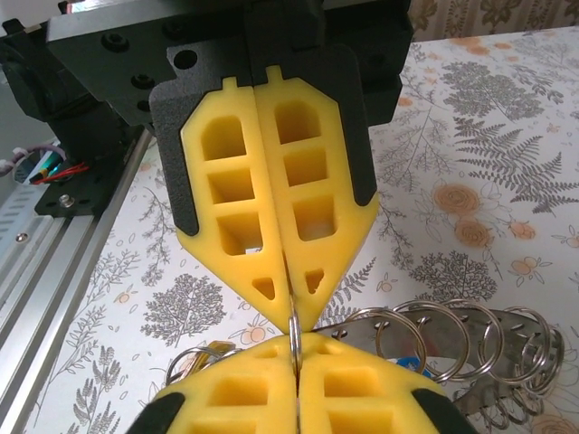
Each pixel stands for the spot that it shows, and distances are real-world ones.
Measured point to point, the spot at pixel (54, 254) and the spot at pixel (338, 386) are 333 mm apart.
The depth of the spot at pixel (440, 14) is 606 mm.
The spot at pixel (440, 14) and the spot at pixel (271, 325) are 620 mm apart.
